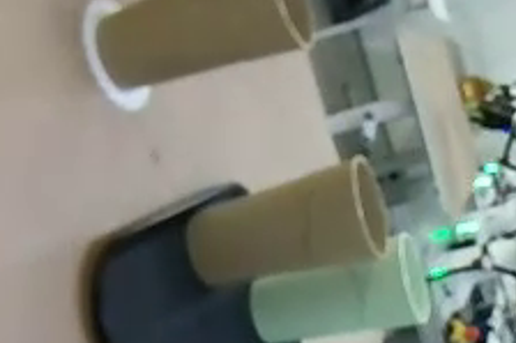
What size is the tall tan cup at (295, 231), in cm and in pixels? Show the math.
Actual size: about 17.2 cm
Opposite edges: (195, 265), (383, 203)
Size in pixels = sqrt((383 - 195)^2 + (265 - 203)^2) = 198 px
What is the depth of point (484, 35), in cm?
525.1
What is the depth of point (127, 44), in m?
0.623
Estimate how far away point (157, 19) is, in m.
0.611
